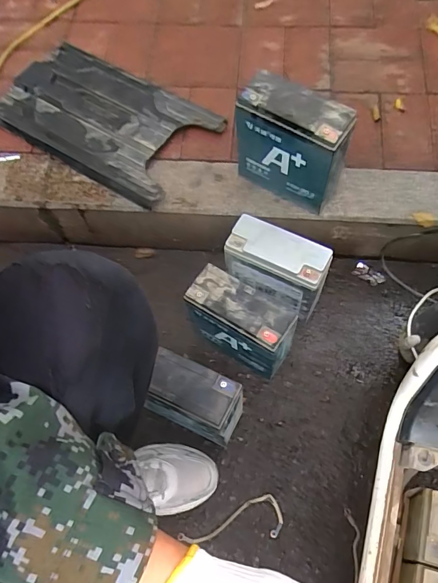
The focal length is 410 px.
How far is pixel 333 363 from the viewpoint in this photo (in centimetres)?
77.6

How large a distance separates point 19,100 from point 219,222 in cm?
46.3

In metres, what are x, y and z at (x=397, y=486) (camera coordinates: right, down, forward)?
(0.198, 0.217, 0.412)

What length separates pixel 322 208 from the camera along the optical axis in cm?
76.3

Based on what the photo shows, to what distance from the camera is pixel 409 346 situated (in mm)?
556

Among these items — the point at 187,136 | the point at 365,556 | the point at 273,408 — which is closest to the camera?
the point at 365,556

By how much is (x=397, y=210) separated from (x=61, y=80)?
72.1cm

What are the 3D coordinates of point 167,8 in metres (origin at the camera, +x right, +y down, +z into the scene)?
(-0.107, -0.603, 1.025)

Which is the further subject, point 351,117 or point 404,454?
point 351,117

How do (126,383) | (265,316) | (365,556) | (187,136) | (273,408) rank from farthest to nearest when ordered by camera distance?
1. (187,136)
2. (273,408)
3. (265,316)
4. (365,556)
5. (126,383)

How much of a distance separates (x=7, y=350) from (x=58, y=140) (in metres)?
0.67

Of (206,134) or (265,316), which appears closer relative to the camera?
(265,316)

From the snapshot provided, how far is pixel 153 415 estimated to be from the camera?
0.74 m

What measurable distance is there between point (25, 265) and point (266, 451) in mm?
545

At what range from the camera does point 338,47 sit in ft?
3.15

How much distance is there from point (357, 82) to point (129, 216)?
55.0cm

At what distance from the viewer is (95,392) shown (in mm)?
310

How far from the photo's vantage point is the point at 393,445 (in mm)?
431

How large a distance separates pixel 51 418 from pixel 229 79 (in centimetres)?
82.5

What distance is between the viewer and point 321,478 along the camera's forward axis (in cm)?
67.1

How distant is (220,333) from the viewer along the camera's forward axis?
0.71 meters

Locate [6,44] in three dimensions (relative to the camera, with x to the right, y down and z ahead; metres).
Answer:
(-0.456, -0.518, 1.027)
